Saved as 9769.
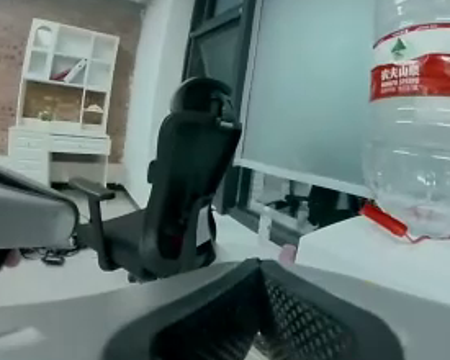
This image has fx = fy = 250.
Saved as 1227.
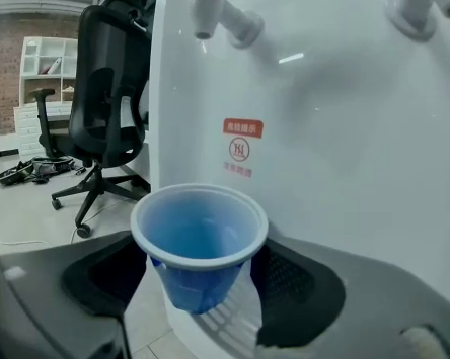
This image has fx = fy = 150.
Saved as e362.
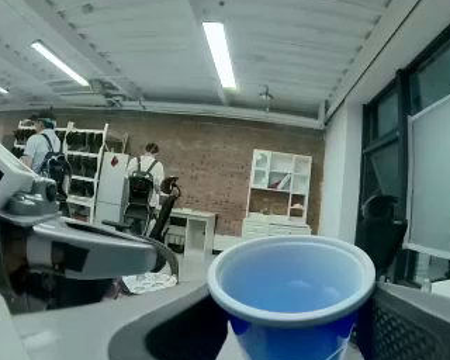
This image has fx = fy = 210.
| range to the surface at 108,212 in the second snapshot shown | 0.73 metres |
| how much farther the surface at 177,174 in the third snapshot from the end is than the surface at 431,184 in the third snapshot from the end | 0.60 metres |
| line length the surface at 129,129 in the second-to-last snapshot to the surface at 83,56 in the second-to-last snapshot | 0.38 metres |
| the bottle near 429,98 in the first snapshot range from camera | 0.23 metres |
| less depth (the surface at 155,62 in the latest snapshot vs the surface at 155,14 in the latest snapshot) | the surface at 155,14 in the latest snapshot |
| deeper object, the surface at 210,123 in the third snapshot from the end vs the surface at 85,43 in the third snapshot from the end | the surface at 85,43 in the third snapshot from the end |
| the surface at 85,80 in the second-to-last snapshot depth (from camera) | 0.36 metres |
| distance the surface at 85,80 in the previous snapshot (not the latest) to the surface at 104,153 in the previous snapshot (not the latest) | 0.31 metres |
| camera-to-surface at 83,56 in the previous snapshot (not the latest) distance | 0.30 metres |
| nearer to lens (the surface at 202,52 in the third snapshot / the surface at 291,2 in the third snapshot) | the surface at 291,2 in the third snapshot |
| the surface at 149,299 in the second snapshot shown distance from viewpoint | 0.42 metres |
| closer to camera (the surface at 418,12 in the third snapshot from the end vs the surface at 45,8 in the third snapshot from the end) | the surface at 418,12 in the third snapshot from the end |
